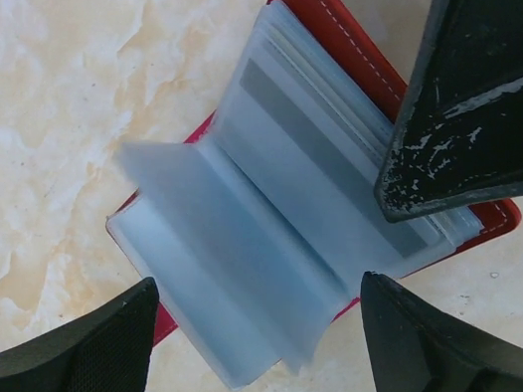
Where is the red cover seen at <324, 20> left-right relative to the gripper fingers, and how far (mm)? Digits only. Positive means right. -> +17
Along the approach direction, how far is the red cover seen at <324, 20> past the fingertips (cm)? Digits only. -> 4.8
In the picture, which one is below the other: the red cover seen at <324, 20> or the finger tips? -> the finger tips
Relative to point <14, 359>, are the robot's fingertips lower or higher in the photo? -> higher
